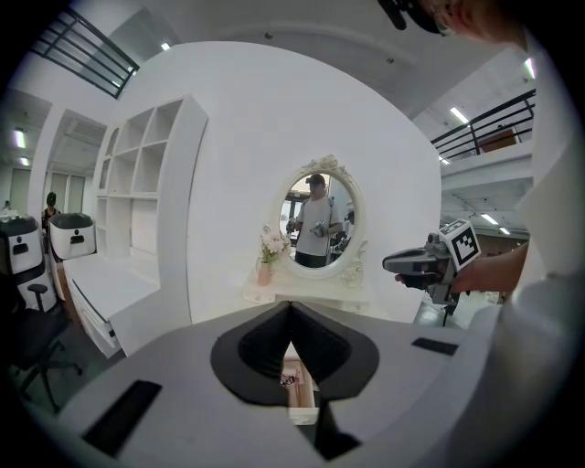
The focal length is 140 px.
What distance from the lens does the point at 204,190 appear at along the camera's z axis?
0.781 metres

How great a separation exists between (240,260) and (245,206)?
1.098ft

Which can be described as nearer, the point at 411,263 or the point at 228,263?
the point at 411,263

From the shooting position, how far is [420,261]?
206 mm

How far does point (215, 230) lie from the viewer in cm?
80.1

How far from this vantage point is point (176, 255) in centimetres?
72.2

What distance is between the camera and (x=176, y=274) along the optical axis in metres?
0.724

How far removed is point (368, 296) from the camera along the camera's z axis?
32.52 inches

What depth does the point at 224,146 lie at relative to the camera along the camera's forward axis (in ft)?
2.473

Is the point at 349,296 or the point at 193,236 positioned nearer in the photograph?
the point at 349,296

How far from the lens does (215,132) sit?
29.36 inches

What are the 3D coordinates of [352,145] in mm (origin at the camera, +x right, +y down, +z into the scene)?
(375, -548, 737)

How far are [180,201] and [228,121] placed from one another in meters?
0.624

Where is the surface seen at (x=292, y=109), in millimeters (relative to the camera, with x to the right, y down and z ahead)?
(6, -811, 720)

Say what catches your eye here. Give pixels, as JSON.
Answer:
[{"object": "drawer", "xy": [299, 395]}]

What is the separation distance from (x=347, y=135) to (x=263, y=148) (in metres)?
0.533

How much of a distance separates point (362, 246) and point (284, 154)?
0.718m

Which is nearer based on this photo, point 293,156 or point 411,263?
point 411,263
